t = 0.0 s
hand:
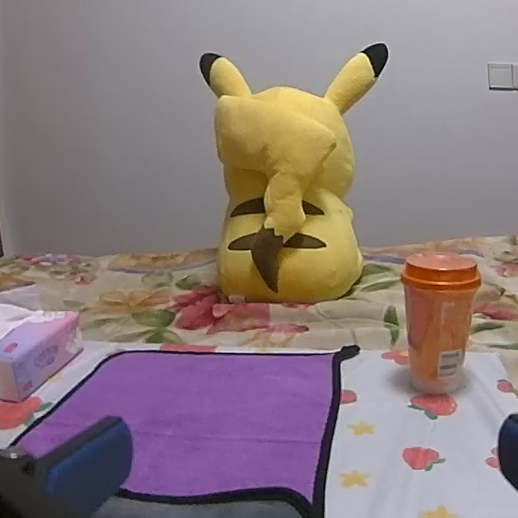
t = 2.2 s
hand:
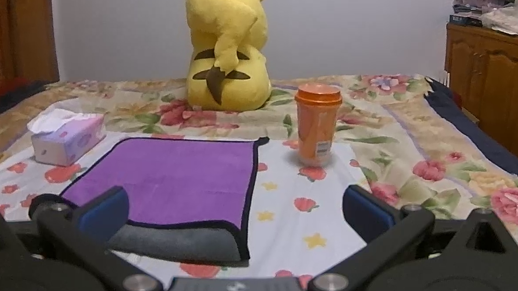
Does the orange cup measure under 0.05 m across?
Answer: nope
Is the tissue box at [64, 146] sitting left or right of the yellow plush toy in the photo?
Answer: left
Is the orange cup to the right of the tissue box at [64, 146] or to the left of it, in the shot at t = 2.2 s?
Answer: right
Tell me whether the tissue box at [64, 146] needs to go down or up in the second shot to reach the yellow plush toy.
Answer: up
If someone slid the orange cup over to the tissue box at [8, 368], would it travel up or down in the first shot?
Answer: down
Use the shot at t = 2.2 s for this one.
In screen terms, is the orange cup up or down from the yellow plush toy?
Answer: down
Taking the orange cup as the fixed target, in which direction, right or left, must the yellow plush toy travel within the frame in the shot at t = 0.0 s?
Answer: right
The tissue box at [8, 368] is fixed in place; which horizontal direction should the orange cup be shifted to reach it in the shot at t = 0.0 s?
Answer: left
